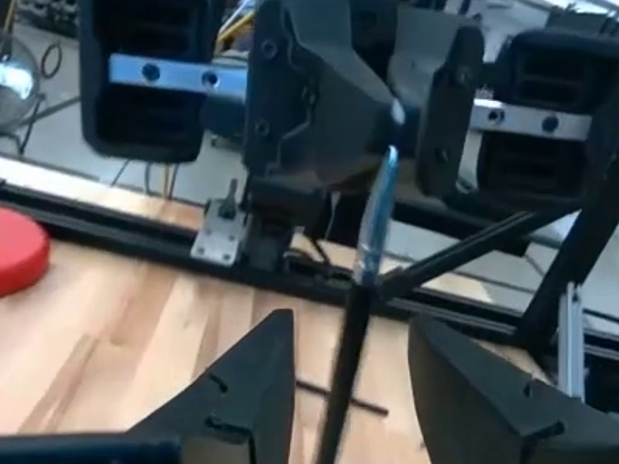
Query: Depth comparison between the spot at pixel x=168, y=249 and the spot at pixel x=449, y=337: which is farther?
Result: Probably the spot at pixel x=168, y=249.
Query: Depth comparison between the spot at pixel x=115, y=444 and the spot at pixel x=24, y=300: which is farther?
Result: Probably the spot at pixel x=24, y=300.
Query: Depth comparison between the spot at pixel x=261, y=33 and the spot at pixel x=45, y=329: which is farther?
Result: Probably the spot at pixel x=45, y=329.
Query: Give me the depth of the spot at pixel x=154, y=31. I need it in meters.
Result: That's 0.173 m.
